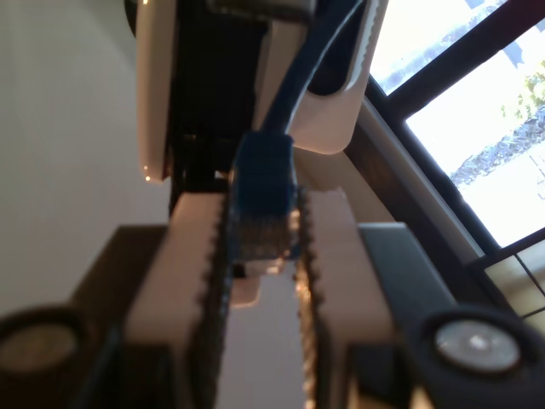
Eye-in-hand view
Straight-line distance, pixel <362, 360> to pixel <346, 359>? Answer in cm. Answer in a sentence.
Pixel <362, 360> and pixel <346, 359> are 0.2 centimetres apart.
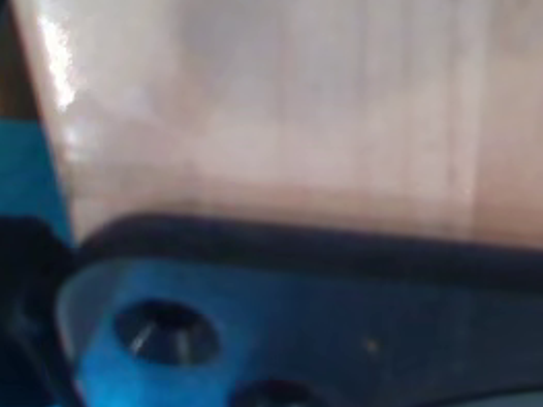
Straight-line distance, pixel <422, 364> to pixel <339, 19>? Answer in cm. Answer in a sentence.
Pixel <422, 364> and pixel <339, 19> are 4.3 centimetres apart.
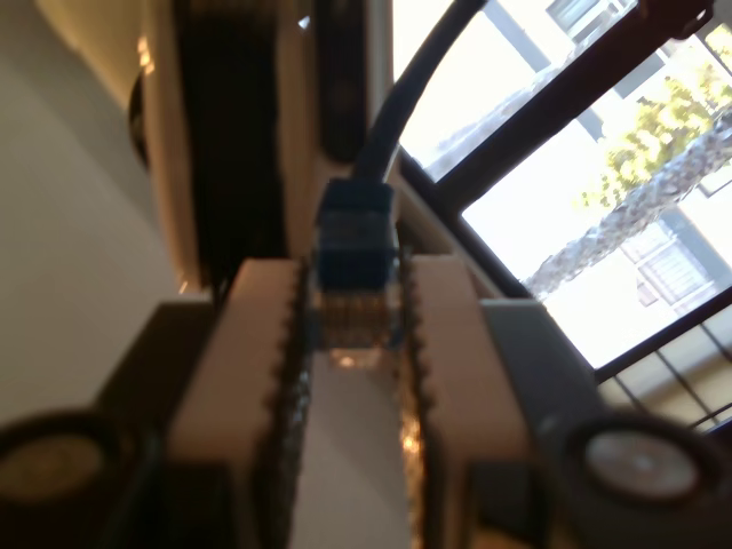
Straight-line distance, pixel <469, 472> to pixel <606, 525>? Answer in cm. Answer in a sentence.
Pixel <469, 472> and pixel <606, 525> are 1.4 centimetres apart.
